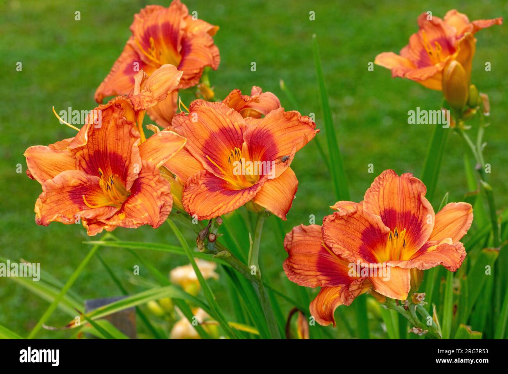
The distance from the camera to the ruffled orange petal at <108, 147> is 68 centimeters.
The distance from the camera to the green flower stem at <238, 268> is 70 centimeters.
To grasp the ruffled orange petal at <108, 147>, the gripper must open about 5 centimeters.
